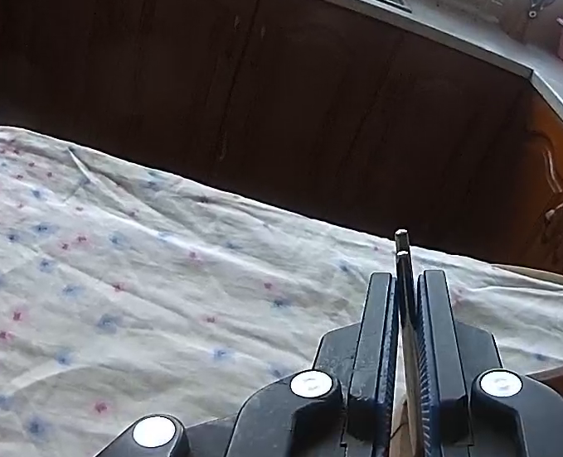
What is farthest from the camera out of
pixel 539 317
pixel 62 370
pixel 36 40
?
pixel 36 40

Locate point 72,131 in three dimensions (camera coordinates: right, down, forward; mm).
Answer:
(-625, -259, 1404)

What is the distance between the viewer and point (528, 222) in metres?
1.017

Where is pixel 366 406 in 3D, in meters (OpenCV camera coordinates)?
(0.013, 0.030, 0.081)

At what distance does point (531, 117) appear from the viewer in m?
1.095

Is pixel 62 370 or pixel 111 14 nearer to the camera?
pixel 62 370

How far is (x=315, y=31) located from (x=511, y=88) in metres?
0.516

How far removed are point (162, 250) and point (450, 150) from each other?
106.9 centimetres

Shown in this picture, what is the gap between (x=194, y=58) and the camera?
1.235 m

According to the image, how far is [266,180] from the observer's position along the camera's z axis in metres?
1.433

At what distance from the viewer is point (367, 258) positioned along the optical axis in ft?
1.467

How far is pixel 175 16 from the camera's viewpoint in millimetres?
1173

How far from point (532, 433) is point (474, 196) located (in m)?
1.331

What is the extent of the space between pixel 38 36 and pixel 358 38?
2.885ft

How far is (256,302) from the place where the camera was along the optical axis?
38.0cm

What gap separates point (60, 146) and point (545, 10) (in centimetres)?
155.8

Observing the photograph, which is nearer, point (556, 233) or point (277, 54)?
point (556, 233)

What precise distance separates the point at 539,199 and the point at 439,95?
15.11 inches

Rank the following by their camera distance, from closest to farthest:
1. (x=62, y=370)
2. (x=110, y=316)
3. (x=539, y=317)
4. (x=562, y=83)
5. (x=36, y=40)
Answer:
1. (x=62, y=370)
2. (x=110, y=316)
3. (x=539, y=317)
4. (x=562, y=83)
5. (x=36, y=40)

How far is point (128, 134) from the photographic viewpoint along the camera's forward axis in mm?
1384

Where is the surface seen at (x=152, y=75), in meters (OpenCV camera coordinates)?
(-0.351, -0.383, 1.275)

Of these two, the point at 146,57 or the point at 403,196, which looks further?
the point at 403,196

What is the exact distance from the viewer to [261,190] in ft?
4.780
